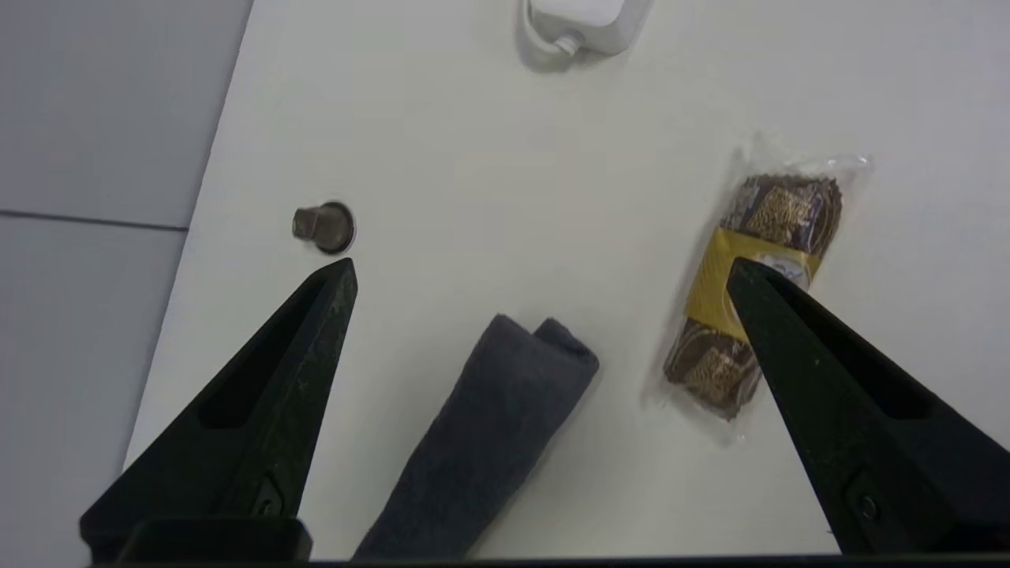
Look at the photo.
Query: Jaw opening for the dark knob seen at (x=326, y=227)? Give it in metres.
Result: 0.038 m
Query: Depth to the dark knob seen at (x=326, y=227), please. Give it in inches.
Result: 12.7 in
